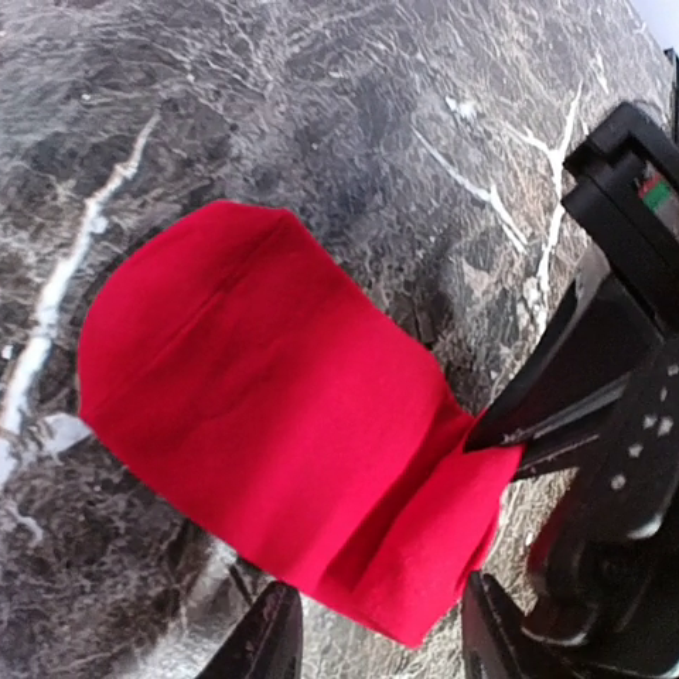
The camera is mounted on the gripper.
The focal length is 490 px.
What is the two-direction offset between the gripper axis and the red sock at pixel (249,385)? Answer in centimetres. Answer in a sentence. Shift 3.4 cm left and 2.4 cm up.
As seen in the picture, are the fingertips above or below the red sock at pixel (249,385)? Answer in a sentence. The fingertips appear below the red sock at pixel (249,385) in the picture.
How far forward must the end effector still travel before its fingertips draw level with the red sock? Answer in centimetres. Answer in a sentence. I'd say 4.6 cm.
